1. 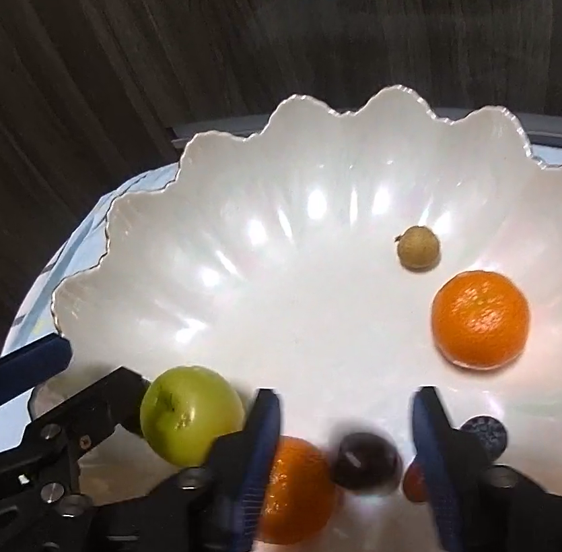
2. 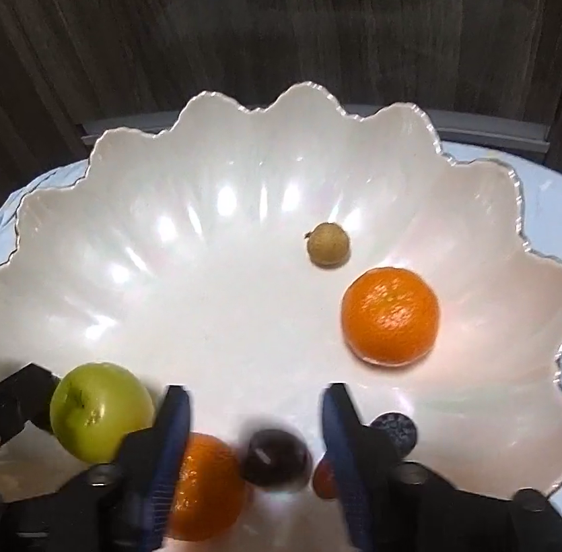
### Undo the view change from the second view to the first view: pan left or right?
Right.

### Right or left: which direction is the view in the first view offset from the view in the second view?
Left.

